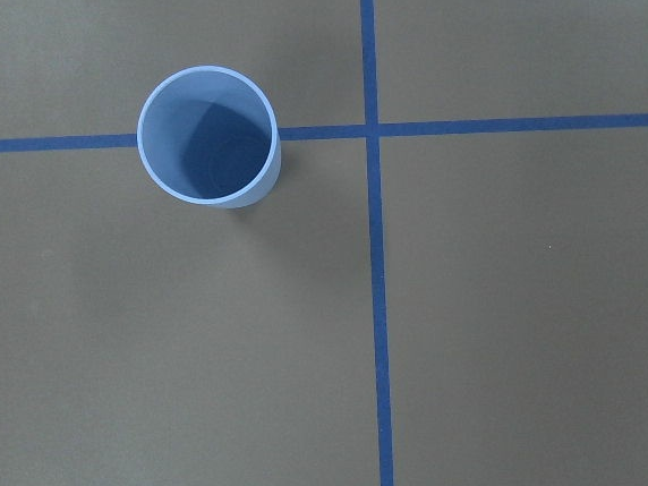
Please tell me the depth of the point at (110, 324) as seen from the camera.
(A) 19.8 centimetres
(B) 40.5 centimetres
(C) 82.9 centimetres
B
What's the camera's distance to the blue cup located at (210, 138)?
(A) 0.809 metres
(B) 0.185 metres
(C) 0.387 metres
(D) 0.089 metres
C
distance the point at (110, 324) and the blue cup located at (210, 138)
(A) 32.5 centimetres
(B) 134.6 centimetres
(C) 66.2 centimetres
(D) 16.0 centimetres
D
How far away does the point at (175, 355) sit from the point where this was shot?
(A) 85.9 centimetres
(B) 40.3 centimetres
B
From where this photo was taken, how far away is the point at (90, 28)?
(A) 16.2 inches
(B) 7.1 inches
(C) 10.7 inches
A
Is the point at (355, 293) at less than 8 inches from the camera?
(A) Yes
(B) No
B
